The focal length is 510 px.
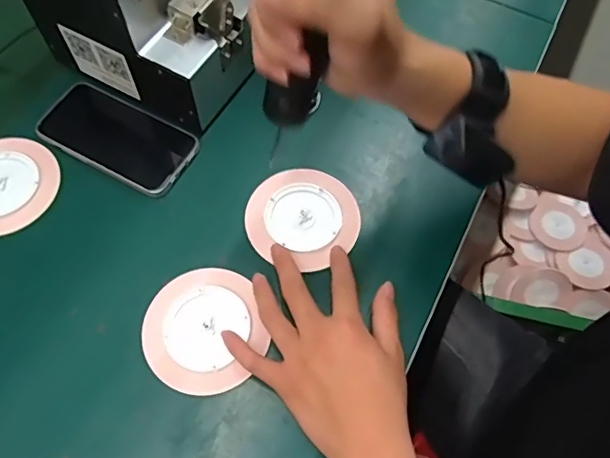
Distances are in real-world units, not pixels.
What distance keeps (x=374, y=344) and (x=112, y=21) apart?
1.094 ft

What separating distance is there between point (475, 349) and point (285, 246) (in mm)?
263

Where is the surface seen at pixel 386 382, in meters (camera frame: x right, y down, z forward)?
(0.057, 0.107, 0.360)

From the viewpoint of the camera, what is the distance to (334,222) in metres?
0.462

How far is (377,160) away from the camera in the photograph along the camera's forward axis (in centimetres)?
49.7

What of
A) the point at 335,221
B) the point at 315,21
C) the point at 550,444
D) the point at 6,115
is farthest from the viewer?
the point at 6,115

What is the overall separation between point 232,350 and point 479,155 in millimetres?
232

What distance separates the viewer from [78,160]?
0.483 meters

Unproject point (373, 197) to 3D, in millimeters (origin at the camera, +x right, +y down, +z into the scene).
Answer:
(65, -29, 481)

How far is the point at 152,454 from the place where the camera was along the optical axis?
1.251 feet

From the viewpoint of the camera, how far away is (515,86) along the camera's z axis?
392 mm

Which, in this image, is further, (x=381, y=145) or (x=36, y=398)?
(x=381, y=145)

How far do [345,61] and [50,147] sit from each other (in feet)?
1.097

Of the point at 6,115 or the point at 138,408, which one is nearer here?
the point at 138,408

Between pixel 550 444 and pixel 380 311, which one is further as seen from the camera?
pixel 380 311

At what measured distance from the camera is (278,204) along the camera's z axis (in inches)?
18.34

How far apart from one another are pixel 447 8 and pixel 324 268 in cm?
35.3

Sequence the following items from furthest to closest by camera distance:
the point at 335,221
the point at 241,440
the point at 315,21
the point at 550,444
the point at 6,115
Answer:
1. the point at 6,115
2. the point at 335,221
3. the point at 241,440
4. the point at 550,444
5. the point at 315,21

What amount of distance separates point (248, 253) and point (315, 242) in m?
0.060

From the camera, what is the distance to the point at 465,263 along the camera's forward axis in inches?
36.46

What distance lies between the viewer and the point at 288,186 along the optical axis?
473 mm

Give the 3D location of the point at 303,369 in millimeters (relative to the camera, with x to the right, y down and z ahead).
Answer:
(-1, 103, 378)

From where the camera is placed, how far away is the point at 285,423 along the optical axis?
39.2 centimetres
